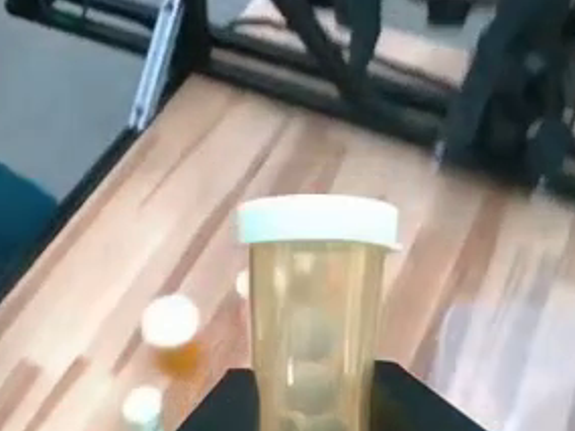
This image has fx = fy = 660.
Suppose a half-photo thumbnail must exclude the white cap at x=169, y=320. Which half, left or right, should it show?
right

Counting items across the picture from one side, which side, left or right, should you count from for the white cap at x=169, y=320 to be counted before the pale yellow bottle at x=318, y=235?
left

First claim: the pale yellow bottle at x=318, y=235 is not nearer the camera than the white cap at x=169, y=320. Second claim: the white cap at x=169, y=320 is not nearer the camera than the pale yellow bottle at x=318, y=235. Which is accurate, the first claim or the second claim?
the second claim

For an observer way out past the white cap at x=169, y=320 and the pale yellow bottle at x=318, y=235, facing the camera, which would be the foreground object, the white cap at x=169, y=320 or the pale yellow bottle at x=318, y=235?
the white cap

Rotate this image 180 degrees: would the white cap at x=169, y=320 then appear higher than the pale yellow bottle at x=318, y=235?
yes

